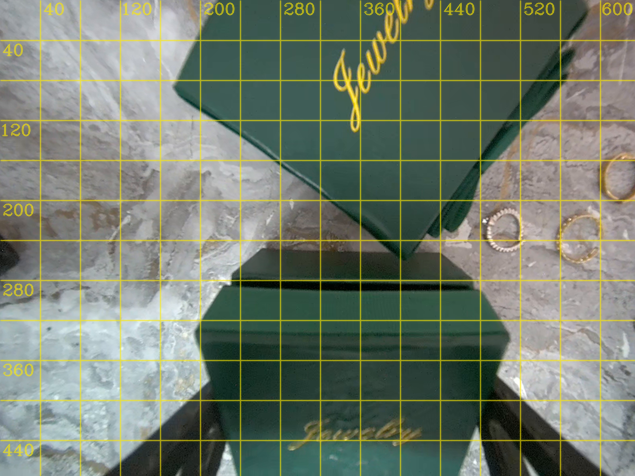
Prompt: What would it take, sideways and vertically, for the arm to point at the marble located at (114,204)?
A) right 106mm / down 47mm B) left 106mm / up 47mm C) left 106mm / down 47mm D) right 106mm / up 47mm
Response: B

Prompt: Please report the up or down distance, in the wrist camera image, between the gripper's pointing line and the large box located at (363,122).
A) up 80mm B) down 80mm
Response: A

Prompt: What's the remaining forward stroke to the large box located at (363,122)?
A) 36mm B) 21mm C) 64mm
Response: B

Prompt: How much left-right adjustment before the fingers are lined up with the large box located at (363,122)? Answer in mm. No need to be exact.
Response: right 1mm

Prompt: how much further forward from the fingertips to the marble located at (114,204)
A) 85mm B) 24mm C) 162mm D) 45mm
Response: D

